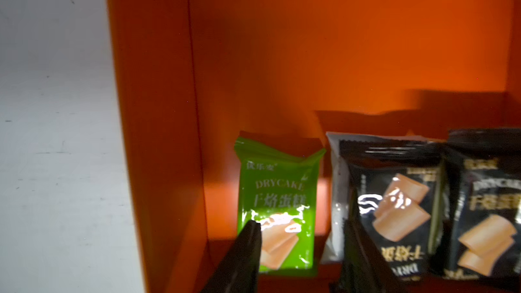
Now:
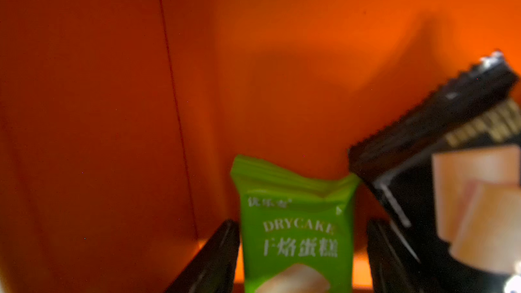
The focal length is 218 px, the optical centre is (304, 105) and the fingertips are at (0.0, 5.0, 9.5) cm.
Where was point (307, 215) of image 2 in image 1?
[286, 176]
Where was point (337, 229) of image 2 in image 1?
[306, 187]
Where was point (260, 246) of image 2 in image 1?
[252, 199]
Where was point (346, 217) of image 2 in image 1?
[313, 178]
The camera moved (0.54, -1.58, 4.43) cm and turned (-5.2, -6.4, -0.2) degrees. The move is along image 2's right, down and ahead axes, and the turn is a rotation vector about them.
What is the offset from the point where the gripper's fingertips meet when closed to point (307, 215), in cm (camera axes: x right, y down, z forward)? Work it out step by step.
Match in image 1: (286, 176)
Lens distortion: small
With the camera's turn undone = (286, 176) rotated by (5.2, 6.4, 0.2) degrees = (310, 154)
Disparity in y = 154 − 215 = -61 px
Pixels from centre = 154 − 105 = 49 px
Depth = (focal length × move down − pixels from centre × move ahead) ÷ disparity = (218 × (-1.58) − 49 × 4.43) ÷ (-61) = (-344.44 − 217.07) ÷ (-61) = -561.51 ÷ (-61) = 9.2 cm
Right of the camera ≈ 0.1 cm
Down from the camera ≈ 4.4 cm
Offset = (right, down, depth) − fingertips = (0.1, 4.4, 9.2) − (0.0, 5.0, 9.5) = (0.1, -0.6, -0.3) cm
Between the fingers? yes
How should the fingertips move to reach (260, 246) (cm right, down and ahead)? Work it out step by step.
Match in image 1: (252, 199)
Lens distortion: small
With the camera's turn undone = (252, 199) rotated by (5.2, 6.4, 0.2) degrees = (278, 175)
Disparity in y = 175 − 246 = -71 px
Pixels from centre = 175 − 105 = 70 px
Depth = (focal length × move down − pixels from centre × move ahead) ÷ disparity = (218 × (-1.58) − 70 × 4.43) ÷ (-71) = (-344.44 − 310.1) ÷ (-71) = -654.54 ÷ (-71) = 9.2 cm
Right of the camera ≈ -1.9 cm
Down from the camera ≈ 5.6 cm
Offset = (right, down, depth) − fingertips = (-1.9, 5.6, 9.2) − (0.0, 5.0, 9.5) = (-1.9, 0.6, -0.3) cm
Between the fingers? yes
